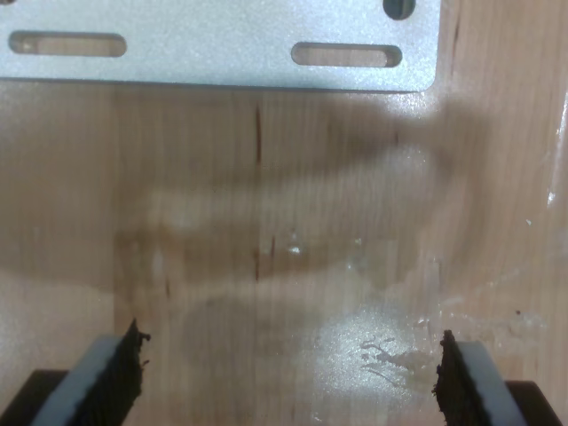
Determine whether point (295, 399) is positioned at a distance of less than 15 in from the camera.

yes

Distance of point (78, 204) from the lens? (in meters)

0.160 m

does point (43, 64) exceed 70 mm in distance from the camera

yes

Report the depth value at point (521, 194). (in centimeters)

16.9 cm

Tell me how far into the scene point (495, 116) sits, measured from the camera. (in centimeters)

16.4 cm

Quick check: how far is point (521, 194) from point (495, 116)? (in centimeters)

2.6 cm

